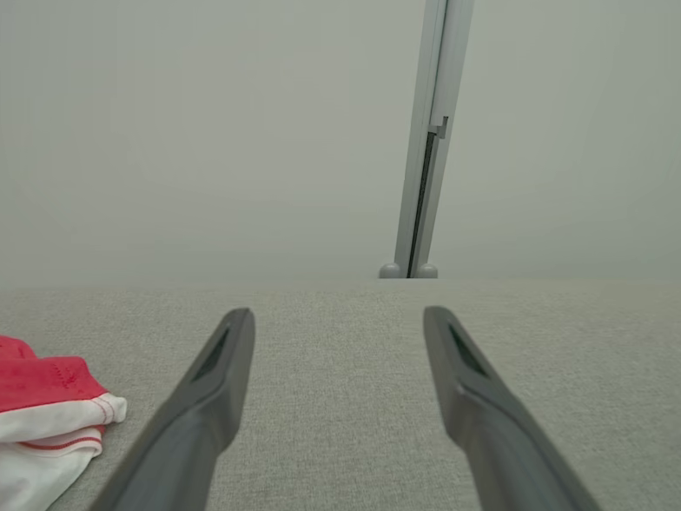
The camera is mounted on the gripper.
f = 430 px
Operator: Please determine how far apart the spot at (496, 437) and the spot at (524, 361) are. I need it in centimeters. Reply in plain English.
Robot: approx 28.3 cm
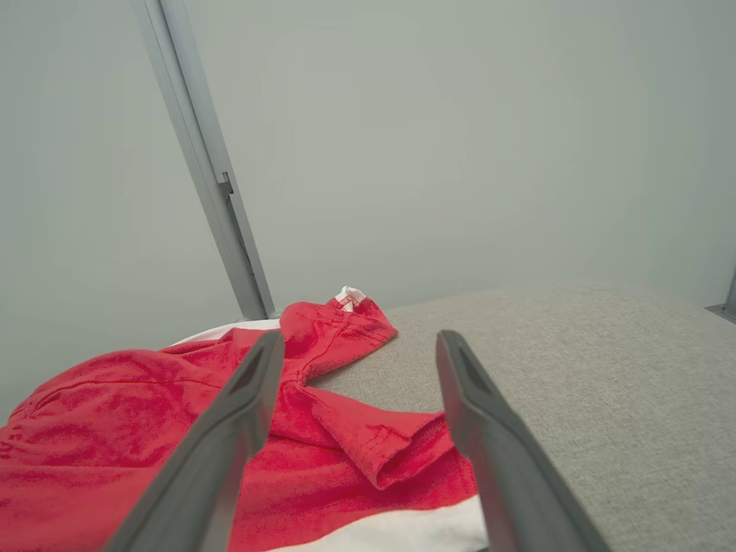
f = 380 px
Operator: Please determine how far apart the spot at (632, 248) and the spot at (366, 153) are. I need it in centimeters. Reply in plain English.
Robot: approx 53.5 cm
